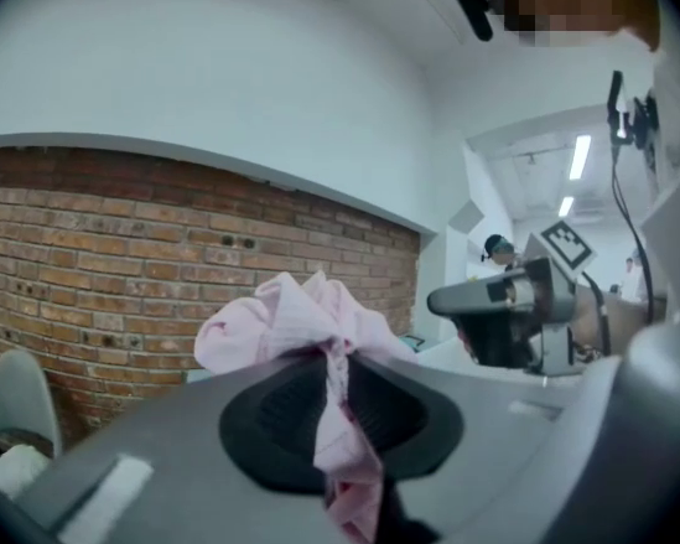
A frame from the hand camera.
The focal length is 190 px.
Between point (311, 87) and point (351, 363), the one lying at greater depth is point (311, 87).
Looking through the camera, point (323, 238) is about 77.2 cm away.
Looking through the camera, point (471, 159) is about 105.4 cm away.
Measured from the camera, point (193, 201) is 46.9 cm away.
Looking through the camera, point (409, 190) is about 91.6 cm away.
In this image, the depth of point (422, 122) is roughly 105.8 cm.
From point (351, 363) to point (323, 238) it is 70.2 cm.
